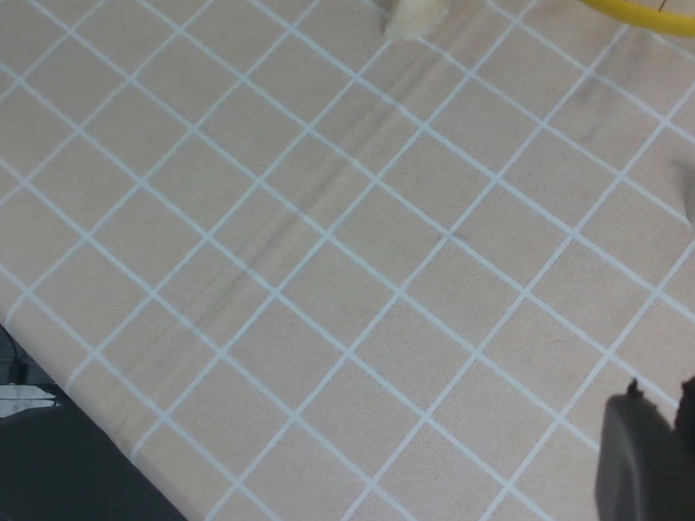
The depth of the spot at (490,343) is 0.367m.
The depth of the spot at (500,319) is 0.370m.
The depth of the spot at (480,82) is 0.410m.
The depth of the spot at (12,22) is 0.447m.
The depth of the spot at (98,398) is 0.375m.
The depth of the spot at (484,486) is 0.347m.
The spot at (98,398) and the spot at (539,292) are 0.224m apart.
